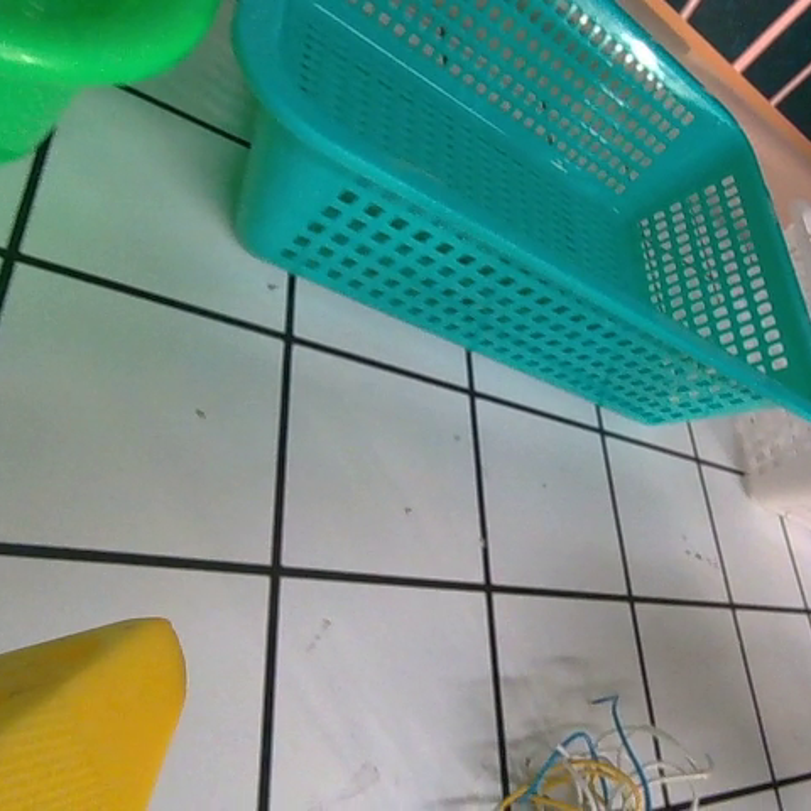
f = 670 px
if the hand moves 20 centimetres straight ahead, does it still fall short of the teal basket at pixel [506, 173]
Return a boolean.
True
if the hand moves 5 centimetres straight ahead, does it still fall short of the green basket at pixel [32, 51]
Return a boolean.
True
Which side would I find the green basket at pixel [32, 51] on relative to my fingers, left or right?
Left
In the wrist view, how should the gripper be shifted to sit in line with the teal basket at pixel [506, 173]?
0.0 centimetres to the left, 1.5 centimetres up
To line the tool tip up with the green basket at pixel [32, 51], do you move up or down in the image?
Up
